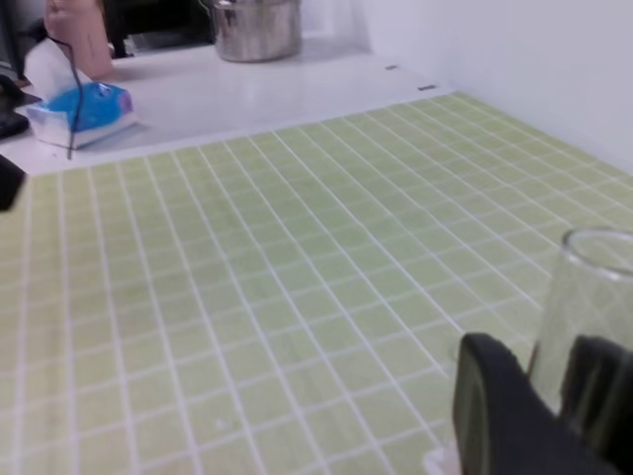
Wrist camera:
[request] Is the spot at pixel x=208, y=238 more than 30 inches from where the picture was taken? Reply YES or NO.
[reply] NO.
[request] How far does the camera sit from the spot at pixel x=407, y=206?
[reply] 69.9 centimeters.
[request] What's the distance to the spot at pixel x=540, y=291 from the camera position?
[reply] 55.2 centimeters.
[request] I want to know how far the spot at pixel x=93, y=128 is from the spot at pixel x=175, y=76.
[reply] 32.1 centimeters.
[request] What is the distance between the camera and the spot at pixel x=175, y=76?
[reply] 121.6 centimeters.
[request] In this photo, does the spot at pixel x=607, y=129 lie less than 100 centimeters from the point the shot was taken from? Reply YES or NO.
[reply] YES.
